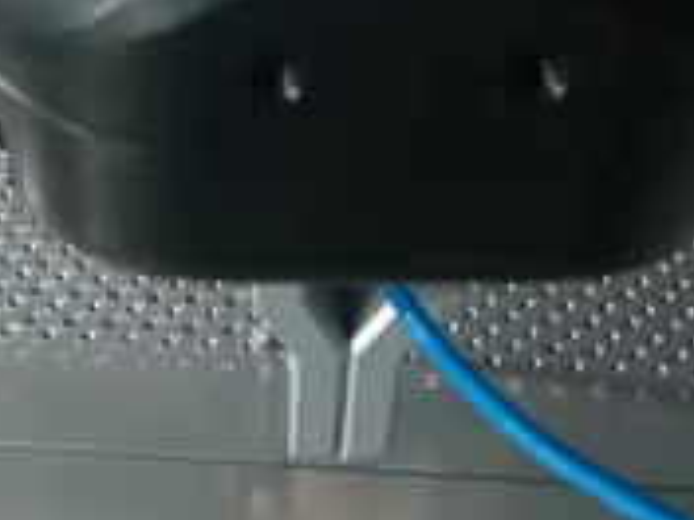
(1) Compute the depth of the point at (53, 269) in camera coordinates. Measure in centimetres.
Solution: 61.3 cm or so.
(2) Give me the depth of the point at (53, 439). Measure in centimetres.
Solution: Its depth is about 53.5 cm.
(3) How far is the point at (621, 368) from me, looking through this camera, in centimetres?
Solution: Roughly 59.3 cm from the viewpoint.
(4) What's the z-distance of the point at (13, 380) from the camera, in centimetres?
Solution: It's 55.7 cm away.
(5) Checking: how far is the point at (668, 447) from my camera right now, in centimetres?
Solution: The camera is 56.1 cm from the point at (668, 447).
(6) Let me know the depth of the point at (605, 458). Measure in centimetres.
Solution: Its depth is about 55.2 cm.
